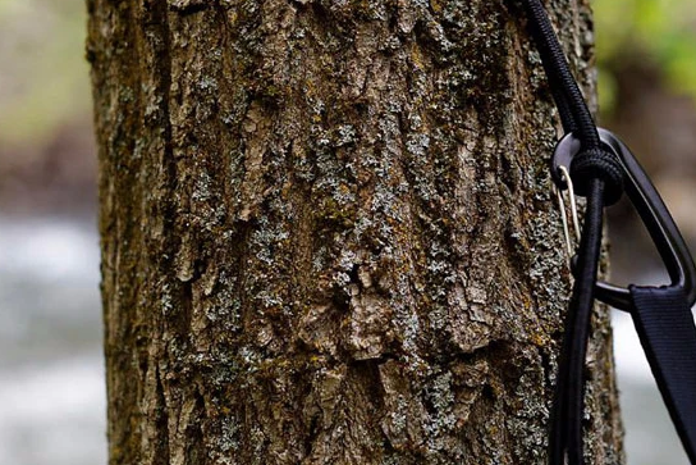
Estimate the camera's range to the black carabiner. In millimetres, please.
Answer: 543
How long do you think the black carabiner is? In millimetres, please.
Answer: 74
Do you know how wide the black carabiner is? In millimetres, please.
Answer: 37
